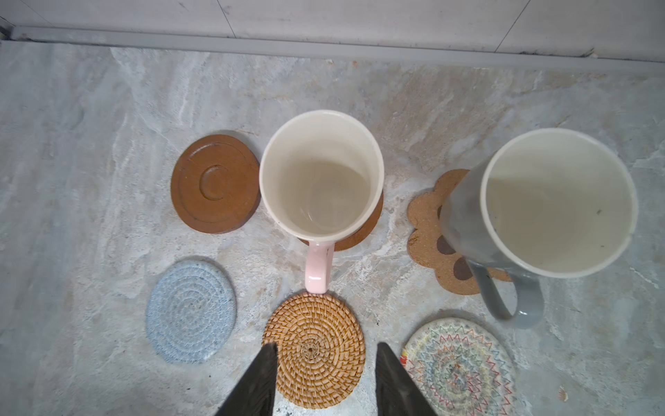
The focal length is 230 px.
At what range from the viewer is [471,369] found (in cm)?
22.1

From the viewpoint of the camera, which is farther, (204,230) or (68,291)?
(68,291)

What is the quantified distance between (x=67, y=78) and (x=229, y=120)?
0.257 m

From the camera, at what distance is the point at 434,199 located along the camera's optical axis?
243 mm

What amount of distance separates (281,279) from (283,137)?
152 mm

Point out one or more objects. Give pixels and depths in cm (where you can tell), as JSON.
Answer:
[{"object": "brown wooden coaster", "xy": [371, 222]}, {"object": "grey cup", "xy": [555, 201]}, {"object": "pale pink cup", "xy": [321, 172]}, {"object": "paw coaster", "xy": [425, 215], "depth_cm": 24.2}]

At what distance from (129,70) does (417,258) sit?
16.99 inches

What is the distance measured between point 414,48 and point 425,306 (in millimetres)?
281

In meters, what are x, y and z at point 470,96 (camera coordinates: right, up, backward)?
(0.165, 0.131, -0.256)

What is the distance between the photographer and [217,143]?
0.908 feet

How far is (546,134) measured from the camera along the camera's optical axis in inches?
5.35

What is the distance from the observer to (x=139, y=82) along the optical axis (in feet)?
1.030

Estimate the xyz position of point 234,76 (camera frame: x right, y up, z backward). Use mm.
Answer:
(-109, 176, -297)

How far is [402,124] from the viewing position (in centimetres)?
26.2

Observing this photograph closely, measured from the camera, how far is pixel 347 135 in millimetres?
159

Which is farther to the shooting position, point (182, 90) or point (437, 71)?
point (182, 90)

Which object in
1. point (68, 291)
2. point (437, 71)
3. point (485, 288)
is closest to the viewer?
point (485, 288)

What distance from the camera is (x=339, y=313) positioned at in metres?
0.243
